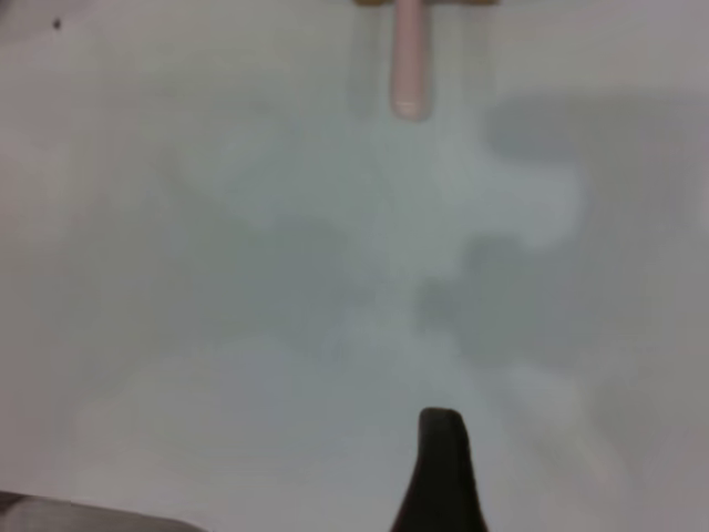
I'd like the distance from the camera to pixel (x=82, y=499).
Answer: 14.0 in
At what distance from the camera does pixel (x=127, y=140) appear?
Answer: 13.2 in
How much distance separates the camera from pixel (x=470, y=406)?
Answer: 12.5 in
